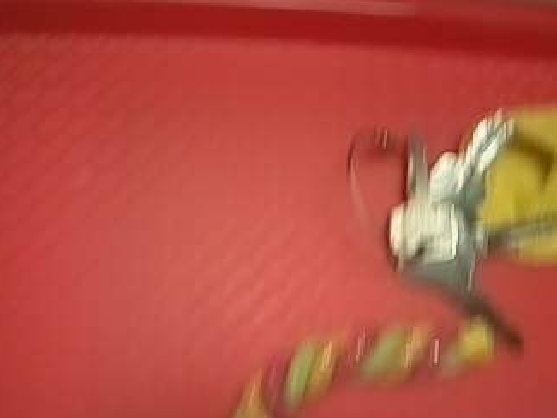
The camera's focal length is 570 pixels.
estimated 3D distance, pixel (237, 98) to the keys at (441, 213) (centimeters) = 9.3
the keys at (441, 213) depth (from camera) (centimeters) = 21.7
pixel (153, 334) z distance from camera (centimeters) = 20.8
